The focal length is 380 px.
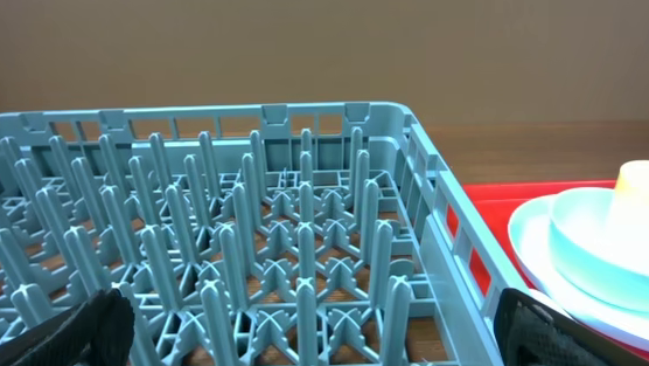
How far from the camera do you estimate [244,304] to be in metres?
0.28

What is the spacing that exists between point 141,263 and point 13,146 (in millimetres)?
231

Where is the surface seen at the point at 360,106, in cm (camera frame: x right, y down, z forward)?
(4.0, -8.7, 43.2)

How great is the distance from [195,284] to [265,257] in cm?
6.3

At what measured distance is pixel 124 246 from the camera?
32.0cm

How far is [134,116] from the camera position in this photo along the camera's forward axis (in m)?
0.43

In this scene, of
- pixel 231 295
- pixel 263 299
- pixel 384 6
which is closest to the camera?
pixel 231 295

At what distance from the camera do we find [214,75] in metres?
0.57

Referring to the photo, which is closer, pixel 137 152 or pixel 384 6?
pixel 137 152

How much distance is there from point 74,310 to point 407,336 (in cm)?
25.3

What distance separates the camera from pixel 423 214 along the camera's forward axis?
13.30 inches

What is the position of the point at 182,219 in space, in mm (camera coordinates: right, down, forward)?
(-117, 30, 308)

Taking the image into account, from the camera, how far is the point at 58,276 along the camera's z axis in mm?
319

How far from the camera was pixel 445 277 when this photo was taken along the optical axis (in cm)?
28.1

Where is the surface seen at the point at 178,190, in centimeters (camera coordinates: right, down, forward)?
(-11.8, 0.6, 30.1)

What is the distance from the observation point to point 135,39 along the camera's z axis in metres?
0.54

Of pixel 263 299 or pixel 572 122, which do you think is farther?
pixel 572 122

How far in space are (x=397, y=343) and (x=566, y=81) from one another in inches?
22.19

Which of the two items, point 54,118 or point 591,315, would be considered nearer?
point 591,315

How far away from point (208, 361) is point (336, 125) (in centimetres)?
28.8

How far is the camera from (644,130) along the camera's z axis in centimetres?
60.7

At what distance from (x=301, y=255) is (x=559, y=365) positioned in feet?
0.63

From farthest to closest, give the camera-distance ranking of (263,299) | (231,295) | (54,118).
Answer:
(54,118) > (263,299) > (231,295)
